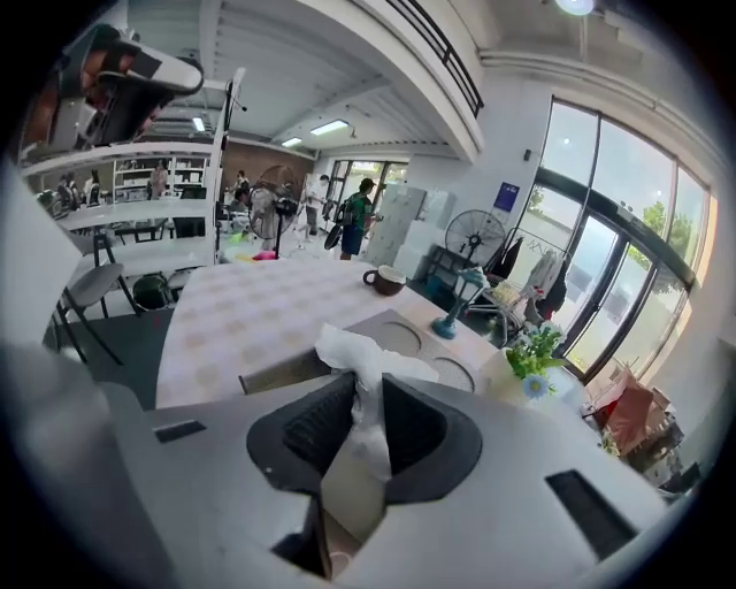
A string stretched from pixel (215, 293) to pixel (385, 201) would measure 3.62 meters.
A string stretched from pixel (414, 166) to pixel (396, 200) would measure 0.98 meters.
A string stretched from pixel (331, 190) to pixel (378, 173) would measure 2.04 meters.
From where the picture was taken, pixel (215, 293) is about 0.31 meters away.
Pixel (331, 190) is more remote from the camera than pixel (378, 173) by 1.29 meters.
